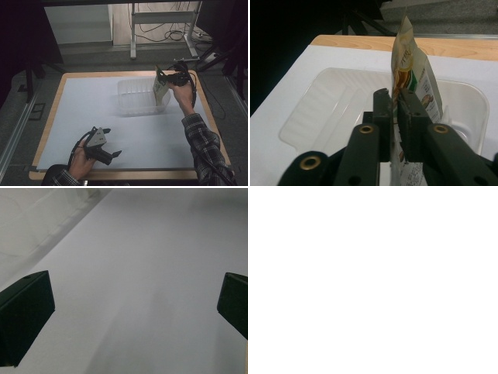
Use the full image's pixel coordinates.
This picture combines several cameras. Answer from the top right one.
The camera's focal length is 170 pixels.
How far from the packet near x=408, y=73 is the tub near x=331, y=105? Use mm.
204

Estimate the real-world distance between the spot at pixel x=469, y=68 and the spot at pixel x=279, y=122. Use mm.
419

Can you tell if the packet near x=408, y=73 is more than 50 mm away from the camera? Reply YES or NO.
YES.

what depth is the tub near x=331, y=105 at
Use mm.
291

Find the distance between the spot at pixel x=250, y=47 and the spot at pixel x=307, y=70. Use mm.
353

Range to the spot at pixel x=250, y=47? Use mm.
654

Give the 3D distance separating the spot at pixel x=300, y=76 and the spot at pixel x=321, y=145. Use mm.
281

